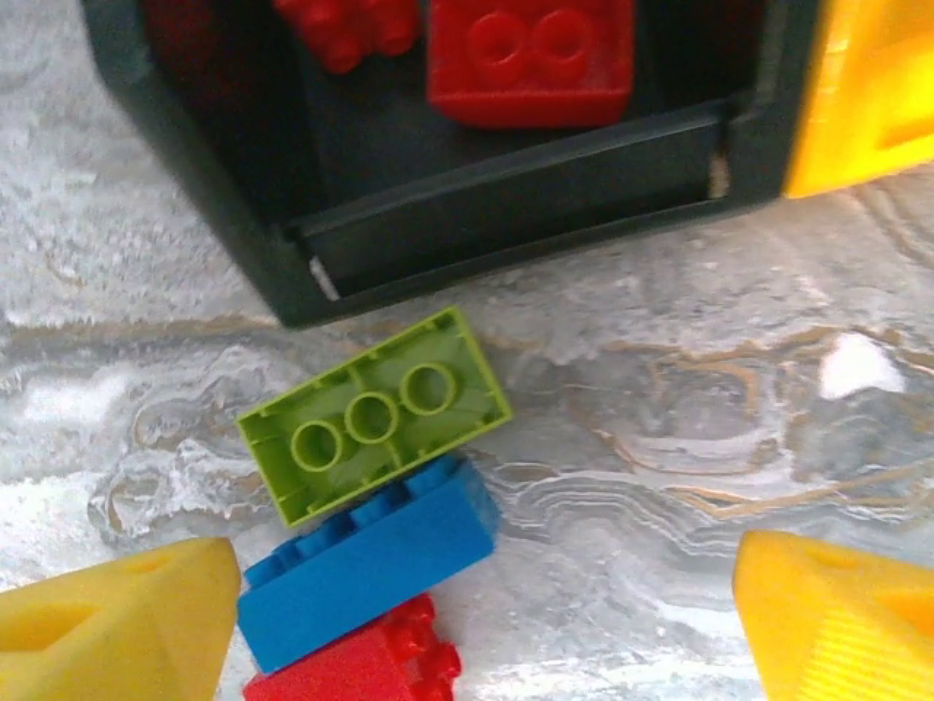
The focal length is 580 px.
**Question:** I need the image direction: is the black bin seen at column 496, row 197 up or down from the blue brick seen at column 365, row 562 in this shot?
**Answer:** up

**Question:** to line up with the lime-green brick seen at column 372, row 416, should the gripper go left or right?
**Answer:** left

**Question:** is the red brick seen at column 358, row 669 left of your jaws?
**Answer:** yes

**Question:** Compared to the black bin seen at column 496, row 197, which way vertically is the red brick seen at column 358, row 669 in the image, down or up?
**Answer:** down

**Question:** From the camera's view, does the gripper sit left or right of the blue brick seen at column 365, row 562?
**Answer:** right

**Question:** Which way, up or down in the image, would the black bin seen at column 496, row 197 have to slide to end up at the lime-green brick seen at column 372, row 416?
**Answer:** down

